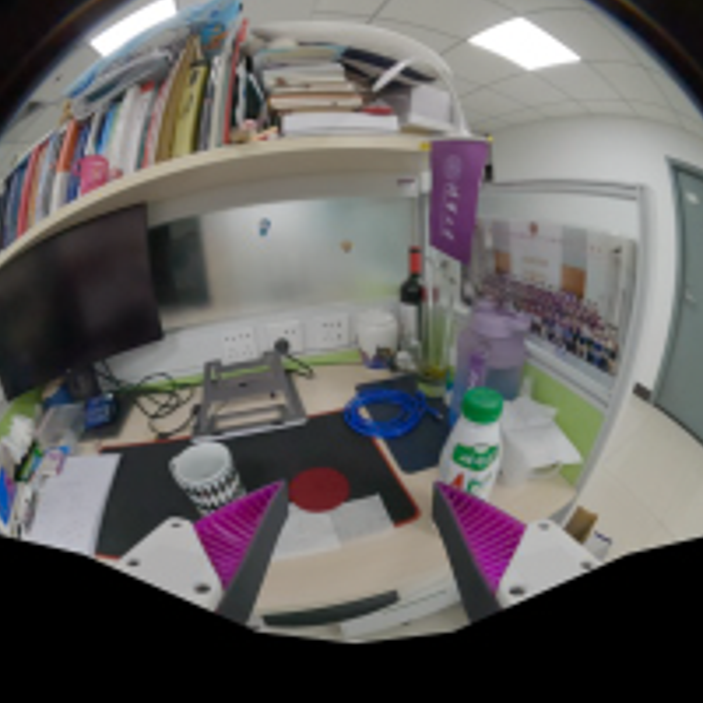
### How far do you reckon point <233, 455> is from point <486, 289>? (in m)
approx 0.550 m

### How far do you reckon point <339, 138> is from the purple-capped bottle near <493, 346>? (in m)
approx 0.398 m

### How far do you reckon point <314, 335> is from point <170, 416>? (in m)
approx 0.407 m

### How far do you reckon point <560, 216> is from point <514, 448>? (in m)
approx 0.318 m

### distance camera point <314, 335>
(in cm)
76.6 cm.

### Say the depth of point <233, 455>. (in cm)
The camera is 49.2 cm from point <233, 455>.

